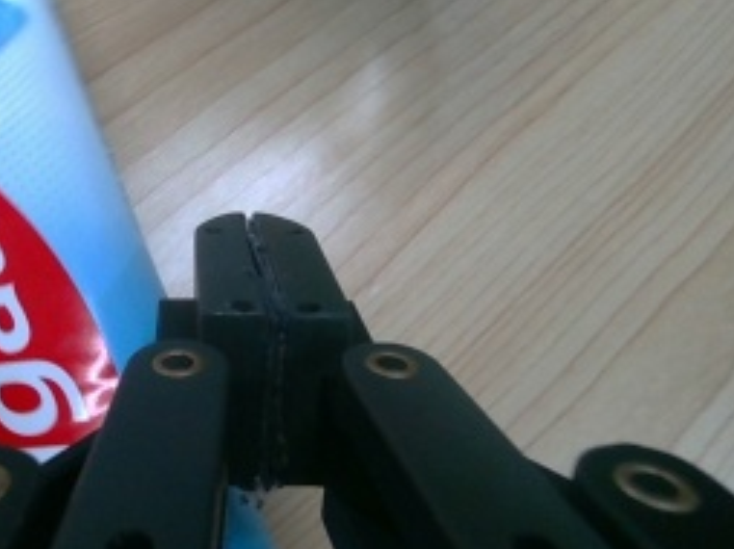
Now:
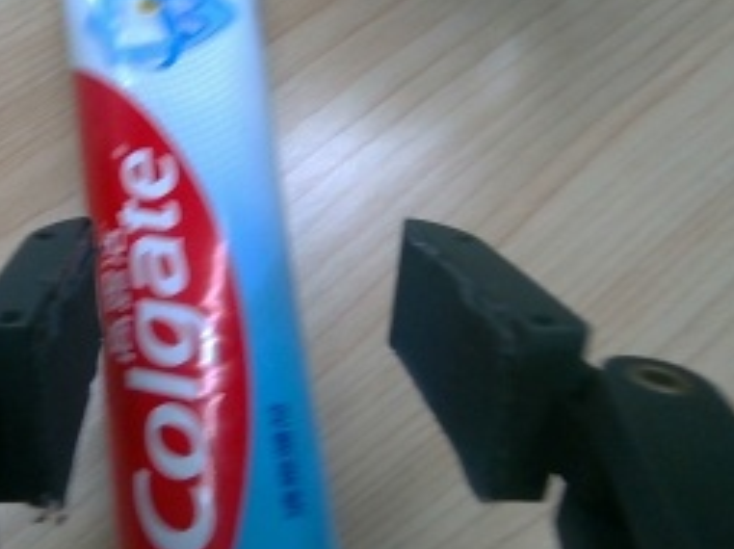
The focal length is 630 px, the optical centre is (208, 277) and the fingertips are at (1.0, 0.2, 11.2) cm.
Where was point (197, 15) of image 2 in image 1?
out of view
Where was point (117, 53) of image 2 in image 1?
out of view
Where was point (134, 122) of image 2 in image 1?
out of view
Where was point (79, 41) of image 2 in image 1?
out of view
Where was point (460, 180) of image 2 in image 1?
[322, 214]
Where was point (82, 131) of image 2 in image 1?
out of view
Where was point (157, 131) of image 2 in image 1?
out of view
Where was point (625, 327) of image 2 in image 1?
[504, 372]
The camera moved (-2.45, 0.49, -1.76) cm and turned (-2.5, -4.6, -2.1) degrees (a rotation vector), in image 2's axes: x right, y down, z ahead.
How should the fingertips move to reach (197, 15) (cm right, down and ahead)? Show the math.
Match in image 1: out of view, so can't triangulate
Depth ≈ 13.1 cm
Right of the camera = (x - centre x) · depth / focal length = (197 - 208) · 13.1 / 630 = -0.2 cm
Down from the camera = (y - centre y) · depth / focal length = (15 - 277) · 13.1 / 630 = -5.4 cm
From the fingertips = (right, down, depth) - fingertips = (-0.2, -5.4, 13.1) - (1.0, 0.2, 11.2) = (-1.2, -5.6, 1.9) cm
Would the fingertips close on that exact spot? no
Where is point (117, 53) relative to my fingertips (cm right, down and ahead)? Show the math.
Match in image 1: out of view, so can't triangulate
Depth ≈ 12.9 cm
Right of the camera = (x - centre x) · depth / focal length = (117 - 208) · 12.9 / 630 = -1.9 cm
Down from the camera = (y - centre y) · depth / focal length = (53 - 277) · 12.9 / 630 = -4.6 cm
From the fingertips = (right, down, depth) - fingertips = (-1.9, -4.6, 12.9) - (1.0, 0.2, 11.2) = (-2.9, -4.8, 1.7) cm
Would the fingertips close on that exact spot? no
